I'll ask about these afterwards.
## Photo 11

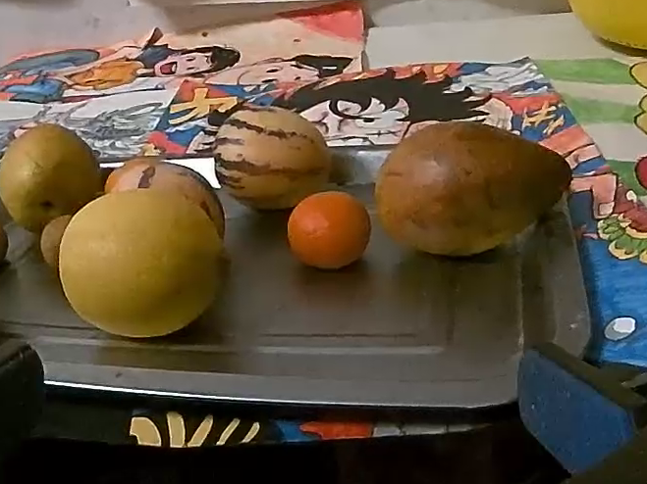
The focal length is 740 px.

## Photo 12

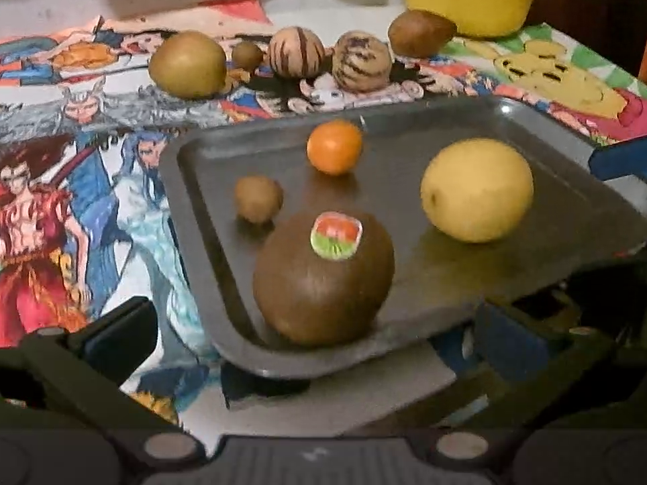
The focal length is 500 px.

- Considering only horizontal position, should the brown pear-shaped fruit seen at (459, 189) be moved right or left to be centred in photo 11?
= left
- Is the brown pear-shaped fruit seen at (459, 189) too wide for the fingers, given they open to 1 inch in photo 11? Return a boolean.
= true
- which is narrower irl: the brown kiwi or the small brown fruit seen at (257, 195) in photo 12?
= small brown fruit
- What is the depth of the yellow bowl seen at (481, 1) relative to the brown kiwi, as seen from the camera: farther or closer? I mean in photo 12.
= farther
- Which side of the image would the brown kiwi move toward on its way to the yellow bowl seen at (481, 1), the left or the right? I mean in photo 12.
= right
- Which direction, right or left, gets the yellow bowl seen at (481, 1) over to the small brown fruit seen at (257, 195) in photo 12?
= left
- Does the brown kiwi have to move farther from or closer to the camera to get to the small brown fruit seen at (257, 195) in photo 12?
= farther
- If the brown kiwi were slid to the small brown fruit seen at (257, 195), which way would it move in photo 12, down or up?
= up
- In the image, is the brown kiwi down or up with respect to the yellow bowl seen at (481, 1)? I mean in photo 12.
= down
